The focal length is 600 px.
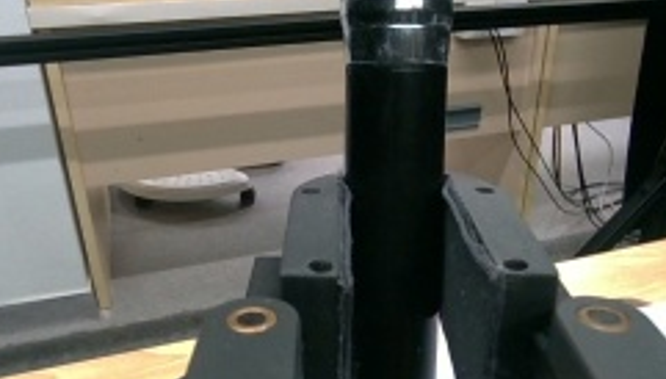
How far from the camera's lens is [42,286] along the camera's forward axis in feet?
4.626

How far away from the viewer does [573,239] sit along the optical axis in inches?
70.09

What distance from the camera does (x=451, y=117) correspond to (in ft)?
5.210

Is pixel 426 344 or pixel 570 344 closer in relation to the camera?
pixel 570 344

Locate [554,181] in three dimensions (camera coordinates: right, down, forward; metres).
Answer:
(0.690, -0.026, 1.867)

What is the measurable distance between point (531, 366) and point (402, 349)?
3.0 centimetres

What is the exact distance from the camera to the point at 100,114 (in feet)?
4.298

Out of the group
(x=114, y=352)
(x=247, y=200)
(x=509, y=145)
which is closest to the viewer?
(x=114, y=352)

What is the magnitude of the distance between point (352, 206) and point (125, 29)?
977 mm

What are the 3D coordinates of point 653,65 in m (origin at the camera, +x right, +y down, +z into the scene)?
(0.732, -0.284, 1.362)

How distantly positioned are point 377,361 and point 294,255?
35 mm

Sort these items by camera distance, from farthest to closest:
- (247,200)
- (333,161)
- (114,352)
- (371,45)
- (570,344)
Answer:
(333,161)
(247,200)
(114,352)
(371,45)
(570,344)

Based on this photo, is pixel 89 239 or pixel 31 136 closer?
pixel 31 136

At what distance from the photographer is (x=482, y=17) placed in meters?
1.122

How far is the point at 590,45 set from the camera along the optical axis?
1.632m

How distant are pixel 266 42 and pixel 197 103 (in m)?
0.412

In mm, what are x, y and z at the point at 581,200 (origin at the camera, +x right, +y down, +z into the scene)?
(797, 35, 1916)

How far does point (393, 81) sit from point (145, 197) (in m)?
2.066

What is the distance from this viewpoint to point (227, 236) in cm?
183.2

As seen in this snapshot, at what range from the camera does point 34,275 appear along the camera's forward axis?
4.552 ft

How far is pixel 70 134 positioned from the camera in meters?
1.302

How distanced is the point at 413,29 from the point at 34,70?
4.247ft
